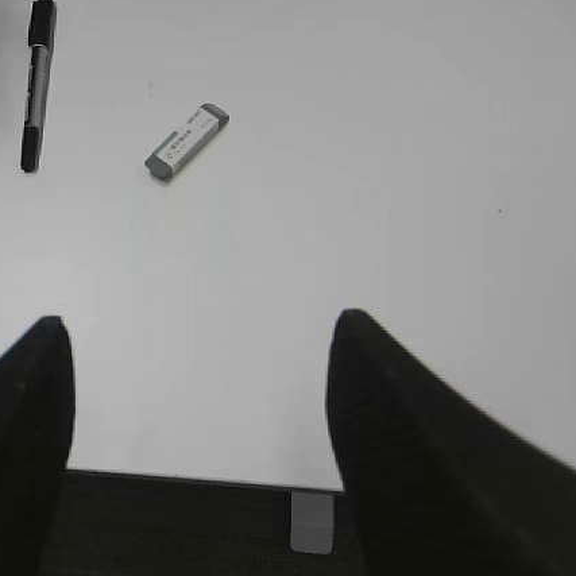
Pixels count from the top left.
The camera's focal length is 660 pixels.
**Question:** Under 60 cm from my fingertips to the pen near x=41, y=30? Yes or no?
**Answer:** Yes

